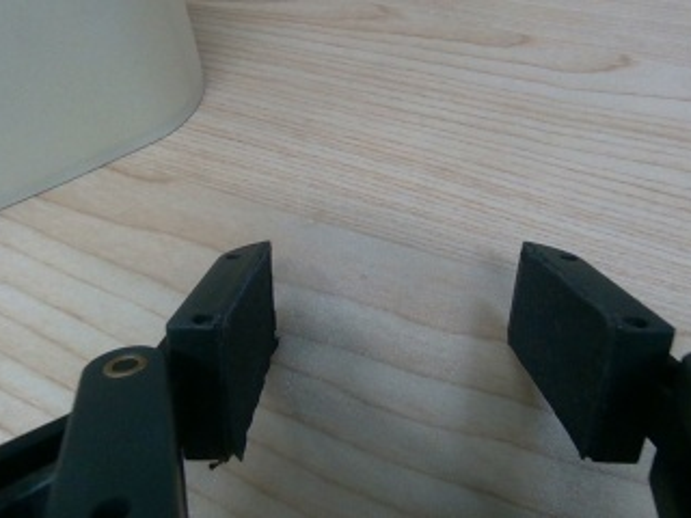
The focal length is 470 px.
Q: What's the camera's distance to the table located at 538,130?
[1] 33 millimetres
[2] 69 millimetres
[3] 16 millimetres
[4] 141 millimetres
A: 4
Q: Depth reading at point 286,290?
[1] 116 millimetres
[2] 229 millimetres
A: 1
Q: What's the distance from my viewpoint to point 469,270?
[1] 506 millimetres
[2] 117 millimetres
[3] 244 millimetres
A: 2
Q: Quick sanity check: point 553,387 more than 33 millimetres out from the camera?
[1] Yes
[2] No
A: 1
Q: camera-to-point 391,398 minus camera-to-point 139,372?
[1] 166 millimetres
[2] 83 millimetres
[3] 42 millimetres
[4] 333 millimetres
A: 3
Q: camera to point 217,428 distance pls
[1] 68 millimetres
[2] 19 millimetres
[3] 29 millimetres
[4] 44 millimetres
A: 1
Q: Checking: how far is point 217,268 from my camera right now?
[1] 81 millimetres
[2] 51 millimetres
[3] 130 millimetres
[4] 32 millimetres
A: 1
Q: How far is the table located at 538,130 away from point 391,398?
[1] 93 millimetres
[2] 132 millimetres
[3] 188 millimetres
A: 1
